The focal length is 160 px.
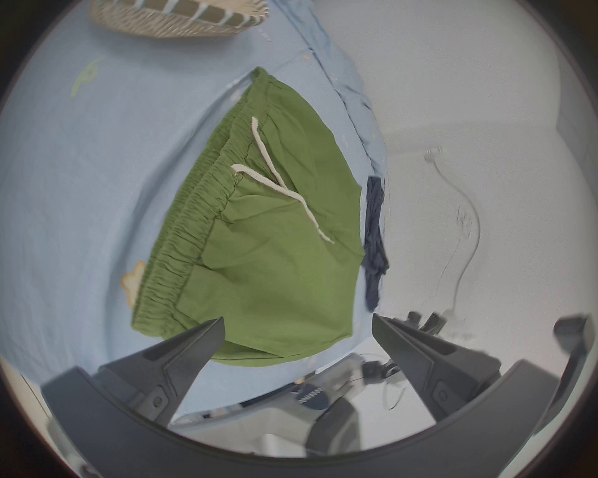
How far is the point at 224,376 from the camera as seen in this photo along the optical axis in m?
0.14

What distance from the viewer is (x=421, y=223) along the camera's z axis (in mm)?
908

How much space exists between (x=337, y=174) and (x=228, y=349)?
368mm

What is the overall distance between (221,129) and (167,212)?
0.10 meters

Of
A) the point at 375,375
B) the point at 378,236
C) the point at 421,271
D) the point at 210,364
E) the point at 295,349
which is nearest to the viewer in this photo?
the point at 210,364

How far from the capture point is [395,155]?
1.22 m

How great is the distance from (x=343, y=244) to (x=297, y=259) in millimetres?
195

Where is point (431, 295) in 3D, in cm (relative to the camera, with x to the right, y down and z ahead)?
(75.4, 31.7, 73.2)

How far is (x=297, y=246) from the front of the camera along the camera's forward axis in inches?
9.12

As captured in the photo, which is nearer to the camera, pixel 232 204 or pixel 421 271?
pixel 232 204

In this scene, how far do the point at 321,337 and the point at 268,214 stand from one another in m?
0.24

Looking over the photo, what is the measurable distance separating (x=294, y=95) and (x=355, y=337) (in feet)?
2.31

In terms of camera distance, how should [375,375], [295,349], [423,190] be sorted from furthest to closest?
[423,190] → [375,375] → [295,349]

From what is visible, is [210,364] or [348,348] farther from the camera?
[348,348]

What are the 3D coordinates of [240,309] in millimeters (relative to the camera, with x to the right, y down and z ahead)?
(-57, 69, 145)

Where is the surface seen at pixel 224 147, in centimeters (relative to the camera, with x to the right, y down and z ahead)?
(-7.1, -8.7, 13.2)

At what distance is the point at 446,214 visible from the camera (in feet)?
2.69

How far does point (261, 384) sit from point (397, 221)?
1.17m

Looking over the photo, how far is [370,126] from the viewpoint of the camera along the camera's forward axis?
66.5cm

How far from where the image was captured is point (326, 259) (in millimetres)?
279

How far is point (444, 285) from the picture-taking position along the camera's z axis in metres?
0.70

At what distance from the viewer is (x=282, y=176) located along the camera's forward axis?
0.677 feet
